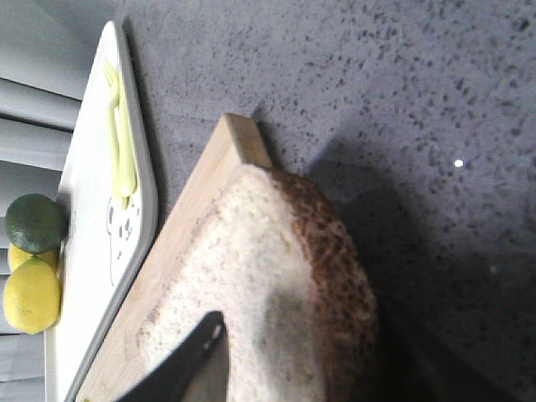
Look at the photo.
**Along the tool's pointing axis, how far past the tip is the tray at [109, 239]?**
229 millimetres

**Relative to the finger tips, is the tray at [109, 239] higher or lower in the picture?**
Higher

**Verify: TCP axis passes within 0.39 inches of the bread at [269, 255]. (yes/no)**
No

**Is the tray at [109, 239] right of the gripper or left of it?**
Left

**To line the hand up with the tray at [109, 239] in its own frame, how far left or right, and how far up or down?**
Left: 150 millimetres, then down: 73 millimetres

